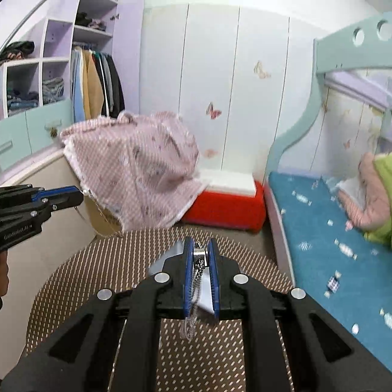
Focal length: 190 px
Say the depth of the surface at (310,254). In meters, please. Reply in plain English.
The surface at (310,254) sits 0.727 m from the camera.
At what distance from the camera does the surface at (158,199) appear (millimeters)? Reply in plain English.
The distance between the lens and the surface at (158,199) is 1112 mm.
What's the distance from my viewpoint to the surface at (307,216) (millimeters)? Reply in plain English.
Measured from the camera, the surface at (307,216) is 978 mm away.
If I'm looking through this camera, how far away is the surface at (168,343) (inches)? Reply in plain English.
The surface at (168,343) is at a depth of 9.0 in.
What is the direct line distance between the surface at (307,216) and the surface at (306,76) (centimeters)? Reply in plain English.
The real-world distance between the surface at (307,216) and the surface at (306,76) is approximately 106.4 cm.
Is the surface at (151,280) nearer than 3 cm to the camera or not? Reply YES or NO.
NO
